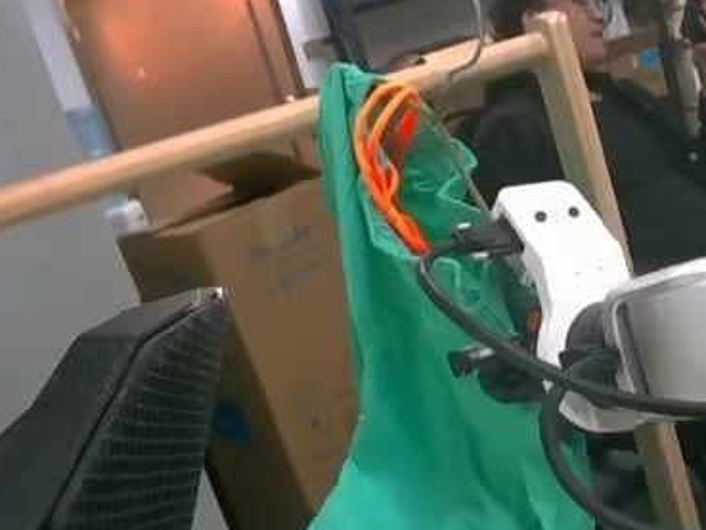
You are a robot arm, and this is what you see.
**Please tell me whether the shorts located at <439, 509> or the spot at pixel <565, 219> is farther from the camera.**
Looks like the shorts located at <439, 509>.

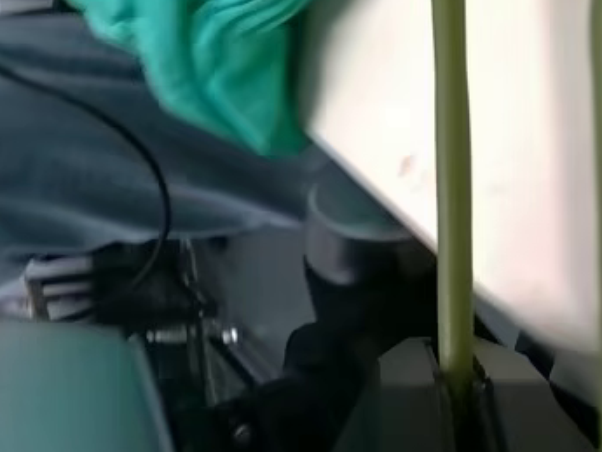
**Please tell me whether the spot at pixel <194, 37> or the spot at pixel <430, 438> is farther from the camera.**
Looks like the spot at pixel <194, 37>.

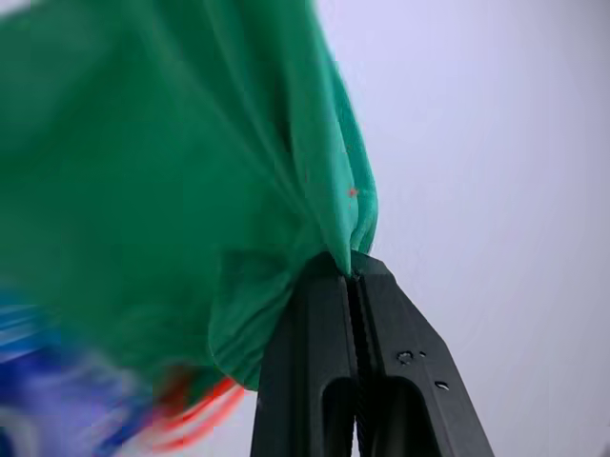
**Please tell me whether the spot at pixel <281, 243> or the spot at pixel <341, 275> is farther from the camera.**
Looks like the spot at pixel <281, 243>.

